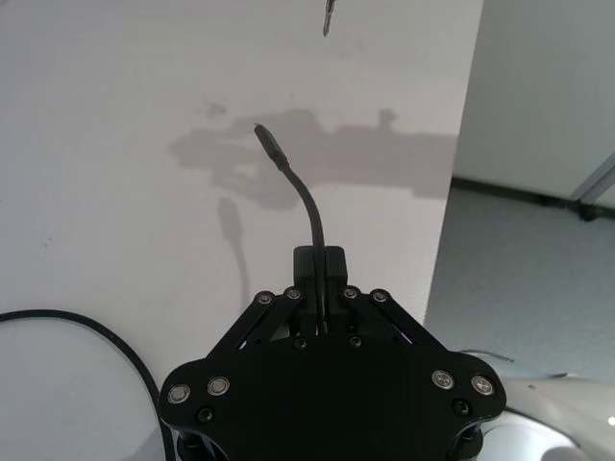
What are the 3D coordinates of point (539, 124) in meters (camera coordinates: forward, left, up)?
(0.912, -0.562, 0.269)

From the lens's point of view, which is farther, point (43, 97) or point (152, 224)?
point (43, 97)

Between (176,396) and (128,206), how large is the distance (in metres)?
0.21

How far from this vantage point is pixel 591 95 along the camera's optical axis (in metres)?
0.81

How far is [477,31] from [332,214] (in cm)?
25.9

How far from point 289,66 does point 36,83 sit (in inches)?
9.15

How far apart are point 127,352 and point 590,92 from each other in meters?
0.99

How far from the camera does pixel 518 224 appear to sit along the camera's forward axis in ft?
3.74

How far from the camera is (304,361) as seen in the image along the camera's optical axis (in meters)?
0.11

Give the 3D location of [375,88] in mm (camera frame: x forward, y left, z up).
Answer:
(332, -59, 128)

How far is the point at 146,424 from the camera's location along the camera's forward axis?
208 mm

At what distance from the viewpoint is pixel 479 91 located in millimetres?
887

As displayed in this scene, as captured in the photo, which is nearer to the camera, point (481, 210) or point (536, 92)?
point (536, 92)

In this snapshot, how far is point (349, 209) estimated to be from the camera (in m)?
0.27

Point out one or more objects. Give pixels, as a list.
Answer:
- cable (307, 202)

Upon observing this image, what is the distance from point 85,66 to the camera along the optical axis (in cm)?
35.3

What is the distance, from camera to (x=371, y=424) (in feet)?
0.30

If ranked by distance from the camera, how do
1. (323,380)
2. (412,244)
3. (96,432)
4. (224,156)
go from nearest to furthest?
(323,380), (96,432), (412,244), (224,156)
